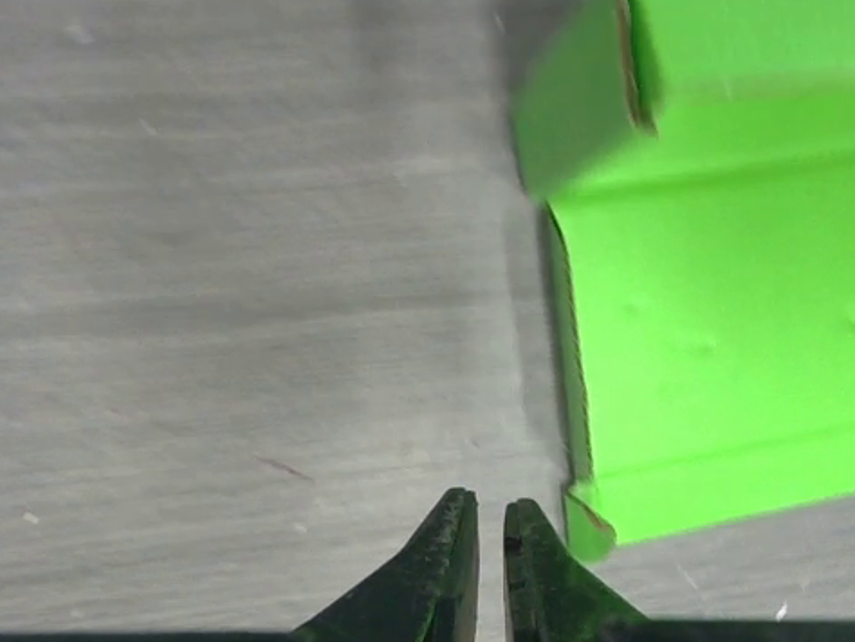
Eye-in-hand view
[request] Does the end effector need a leftward or rightward shift to align with the paper box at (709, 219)? Reply in plain English.
[reply] Should be right.
[request] What depth does the camera see the paper box at, in cm? Reply in plain English.
[reply] The paper box sits about 20.5 cm away.
